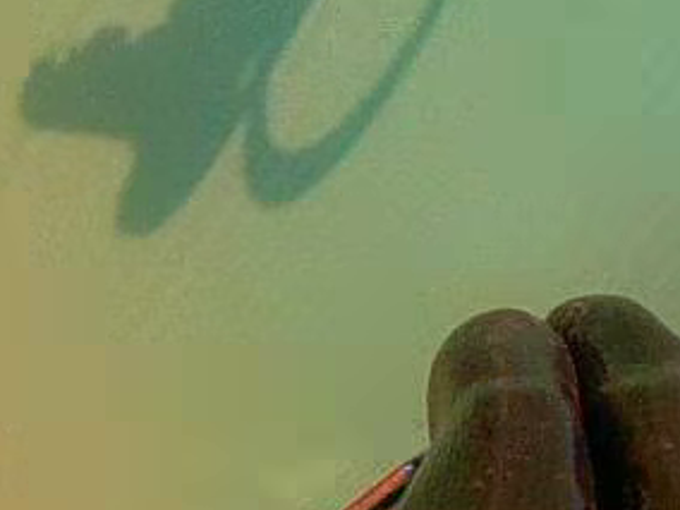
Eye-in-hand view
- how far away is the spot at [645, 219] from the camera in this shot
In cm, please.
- approx. 12.4 cm
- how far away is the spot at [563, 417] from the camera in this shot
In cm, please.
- approx. 7.1 cm
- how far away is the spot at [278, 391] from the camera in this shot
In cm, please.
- approx. 16.3 cm
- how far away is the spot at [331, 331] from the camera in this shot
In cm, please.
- approx. 15.6 cm
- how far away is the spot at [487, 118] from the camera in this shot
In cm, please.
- approx. 13.5 cm
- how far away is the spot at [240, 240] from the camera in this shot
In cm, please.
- approx. 16.4 cm
